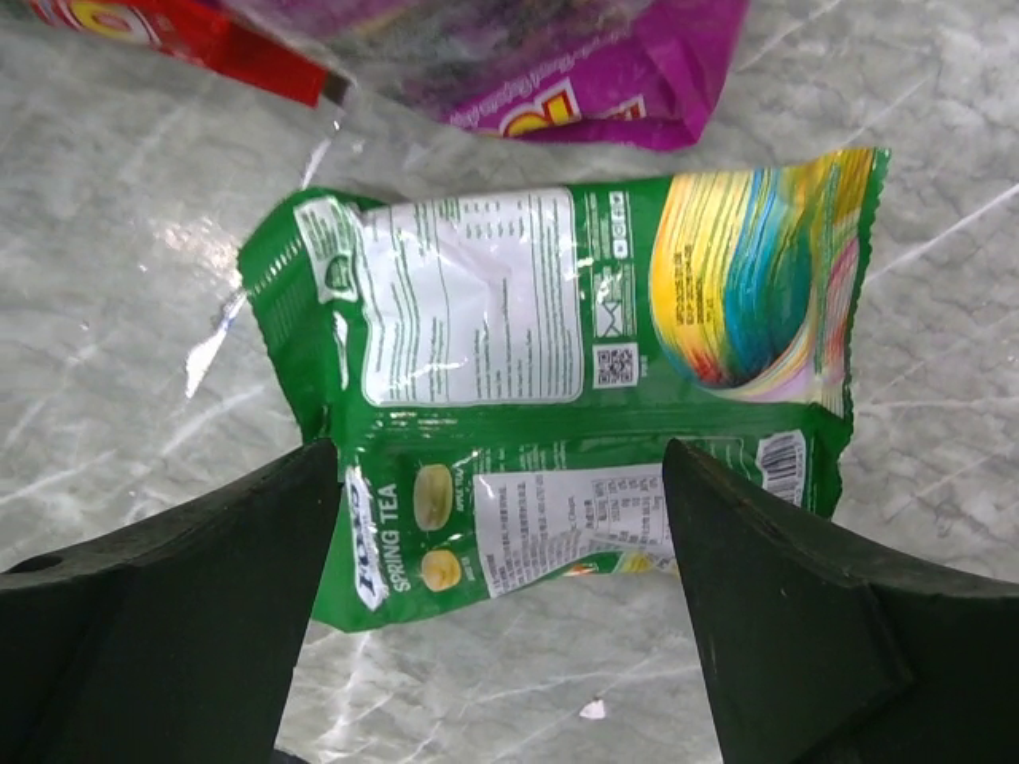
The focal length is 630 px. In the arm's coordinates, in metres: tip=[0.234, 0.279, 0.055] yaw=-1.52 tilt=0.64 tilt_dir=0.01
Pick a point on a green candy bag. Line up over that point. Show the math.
Green candy bag: pixel (500, 357)
Spot straight below the gripper: (501, 435)
Offset right in the picture ≈ 0.000 m
Offset up in the picture ≈ 0.021 m
Picture right, in the arm's axes = (cos(yaw), sin(yaw)) = (cos(-1.52), sin(-1.52)) = (0.051, -0.999)
Picture up, in the arm's axes = (-sin(yaw), cos(yaw)) = (0.999, 0.051)
Move = offset right · picture right + offset up · picture up = 0.000 · (0.051, -0.999) + 0.021 · (0.999, 0.051) = (0.021, 0.001) m
Target = tip + move = (0.234, 0.279) + (0.021, 0.001) = (0.255, 0.280) m
Distance to move = √(0.021² + 0.001²) = 0.021 m
Already lined up (within 0.02 m)? 0.021 ≥ 0.02, so no
